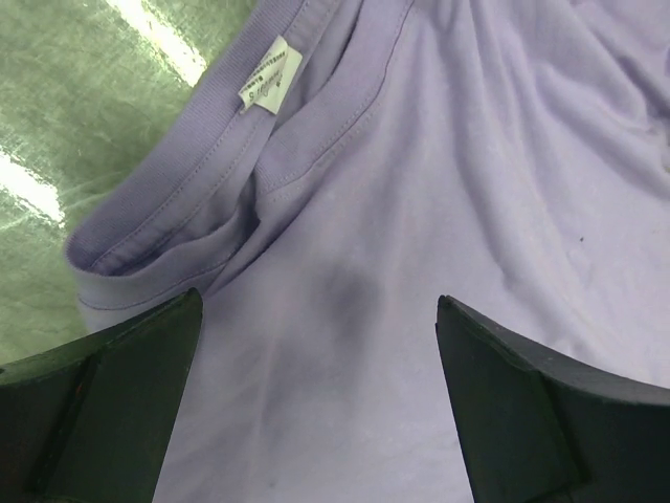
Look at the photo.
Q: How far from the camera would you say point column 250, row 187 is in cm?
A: 17.2 centimetres, roughly.
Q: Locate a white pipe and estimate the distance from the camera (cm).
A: I don't see the white pipe anywhere in the frame.
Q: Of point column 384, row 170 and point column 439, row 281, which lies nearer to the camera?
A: Point column 384, row 170 is in front.
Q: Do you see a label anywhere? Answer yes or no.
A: yes
